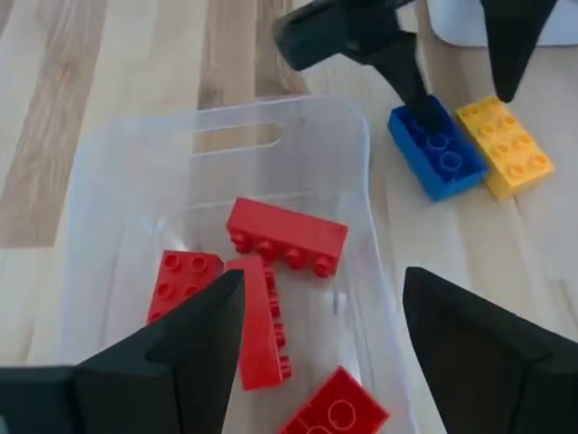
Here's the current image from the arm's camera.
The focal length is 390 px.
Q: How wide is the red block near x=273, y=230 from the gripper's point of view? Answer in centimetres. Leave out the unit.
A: 2.6
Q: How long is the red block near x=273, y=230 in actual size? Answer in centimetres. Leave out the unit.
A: 6.3
